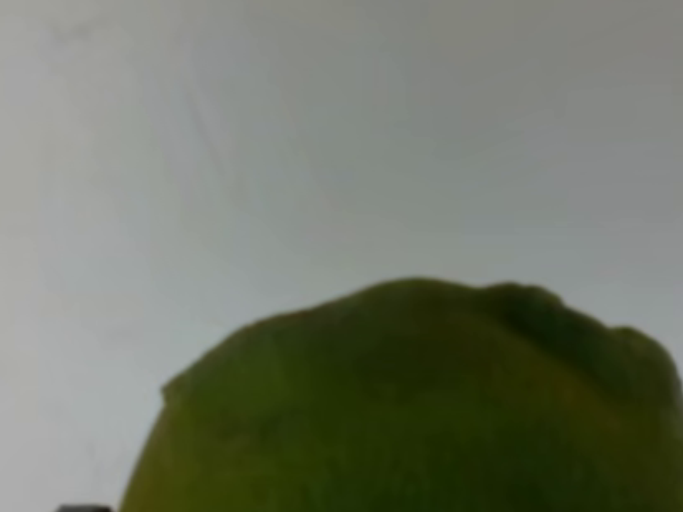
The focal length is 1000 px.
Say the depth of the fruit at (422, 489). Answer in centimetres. Roughly 9.0 cm.
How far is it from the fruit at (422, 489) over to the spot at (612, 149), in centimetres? Approximately 14.8 cm.
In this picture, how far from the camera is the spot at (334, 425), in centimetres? About 9.5 cm.
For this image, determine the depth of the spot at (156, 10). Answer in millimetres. The depth is 215 mm.
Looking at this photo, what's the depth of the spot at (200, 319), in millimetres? Approximately 228 mm.
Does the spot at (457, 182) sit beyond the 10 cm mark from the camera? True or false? True.
